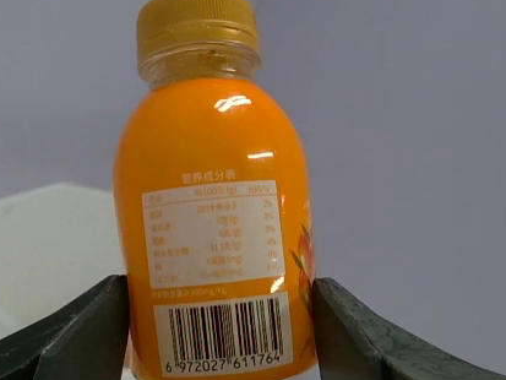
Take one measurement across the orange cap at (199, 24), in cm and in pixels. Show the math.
Real size ≈ 3.7 cm
Edges: (136, 30), (254, 20)
Size in the image = √((254 - 136)² + (30 - 20)²) = 118 px
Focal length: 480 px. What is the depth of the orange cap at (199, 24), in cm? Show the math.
Distance from the camera = focal length × real size / size in the image = 480 × 3.7 / 118 = 15.1 cm
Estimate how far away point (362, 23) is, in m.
0.564
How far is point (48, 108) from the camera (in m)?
0.522
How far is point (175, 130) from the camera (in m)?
0.129
